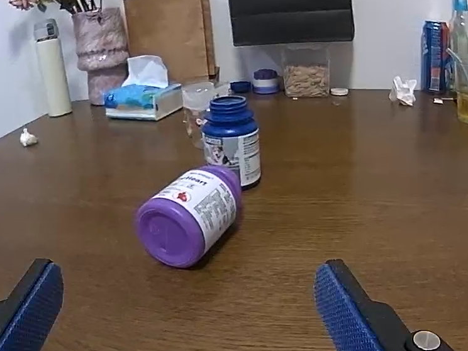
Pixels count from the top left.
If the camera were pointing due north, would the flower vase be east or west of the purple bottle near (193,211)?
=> west
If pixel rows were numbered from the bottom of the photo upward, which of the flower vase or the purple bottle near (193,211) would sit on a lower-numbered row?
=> the purple bottle
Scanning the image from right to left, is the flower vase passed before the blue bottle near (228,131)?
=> no
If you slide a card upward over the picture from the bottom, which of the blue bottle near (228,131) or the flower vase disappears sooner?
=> the blue bottle
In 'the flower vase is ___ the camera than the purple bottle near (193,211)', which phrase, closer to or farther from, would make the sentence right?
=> farther from
